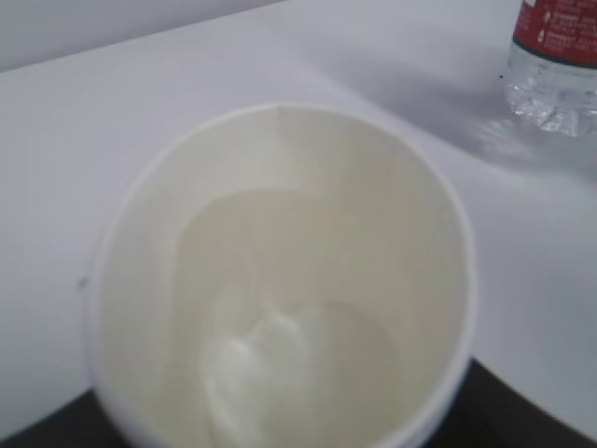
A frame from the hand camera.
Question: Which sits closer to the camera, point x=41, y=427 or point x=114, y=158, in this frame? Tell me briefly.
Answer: Point x=41, y=427, it seems.

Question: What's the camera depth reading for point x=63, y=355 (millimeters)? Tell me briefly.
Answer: Roughly 157 mm.

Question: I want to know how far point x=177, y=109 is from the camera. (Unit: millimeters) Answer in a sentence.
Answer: I'd estimate 271 mm.

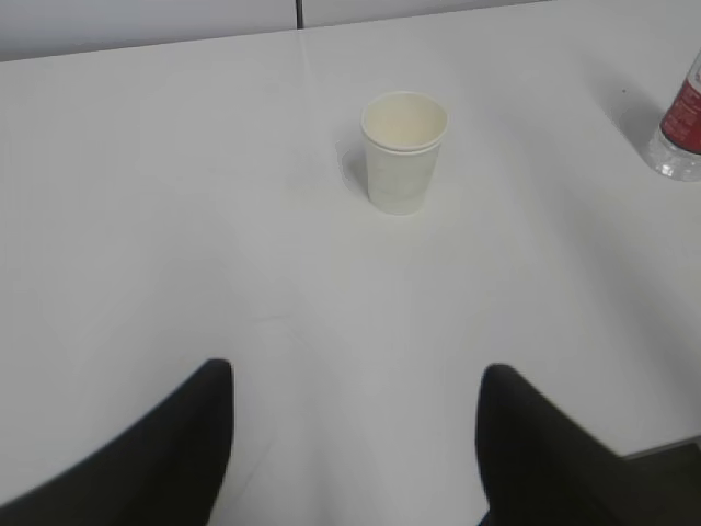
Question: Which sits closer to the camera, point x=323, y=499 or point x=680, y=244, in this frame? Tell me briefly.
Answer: Point x=323, y=499, it seems.

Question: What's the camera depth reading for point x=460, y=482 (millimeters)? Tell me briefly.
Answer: Roughly 351 mm.

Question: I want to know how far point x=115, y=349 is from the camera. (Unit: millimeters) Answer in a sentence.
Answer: I'd estimate 408 mm.

